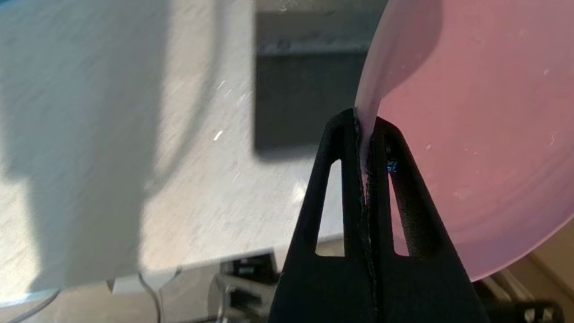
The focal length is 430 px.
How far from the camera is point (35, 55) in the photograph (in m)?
0.28

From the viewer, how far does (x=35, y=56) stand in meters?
0.28

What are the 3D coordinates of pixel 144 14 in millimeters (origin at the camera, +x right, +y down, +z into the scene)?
(-93, -97, 287)

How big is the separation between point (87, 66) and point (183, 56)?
0.204 feet

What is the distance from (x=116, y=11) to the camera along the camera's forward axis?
0.28 m

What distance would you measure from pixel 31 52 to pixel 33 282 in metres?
0.19

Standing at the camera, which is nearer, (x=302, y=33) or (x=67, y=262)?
(x=67, y=262)

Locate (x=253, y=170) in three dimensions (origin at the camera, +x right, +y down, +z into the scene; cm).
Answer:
(-2.8, 0.8, 37.7)

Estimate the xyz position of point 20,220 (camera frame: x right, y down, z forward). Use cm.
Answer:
(-19.4, 4.3, 33.0)

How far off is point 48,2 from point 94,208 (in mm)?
153

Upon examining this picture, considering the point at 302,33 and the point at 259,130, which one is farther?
the point at 302,33

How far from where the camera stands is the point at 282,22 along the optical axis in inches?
20.65

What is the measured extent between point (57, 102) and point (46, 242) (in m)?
0.12

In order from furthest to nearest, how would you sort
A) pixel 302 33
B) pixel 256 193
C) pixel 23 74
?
pixel 302 33 → pixel 256 193 → pixel 23 74

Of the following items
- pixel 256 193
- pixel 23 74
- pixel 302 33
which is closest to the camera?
pixel 23 74

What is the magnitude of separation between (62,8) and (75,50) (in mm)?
27

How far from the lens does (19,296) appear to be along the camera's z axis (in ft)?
1.18

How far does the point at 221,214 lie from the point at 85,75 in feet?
0.52

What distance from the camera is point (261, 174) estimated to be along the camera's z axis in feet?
1.25

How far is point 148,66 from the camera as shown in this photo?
0.30 meters

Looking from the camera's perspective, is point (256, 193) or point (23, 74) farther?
point (256, 193)

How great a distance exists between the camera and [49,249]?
1.146 feet

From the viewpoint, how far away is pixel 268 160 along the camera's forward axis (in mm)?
376
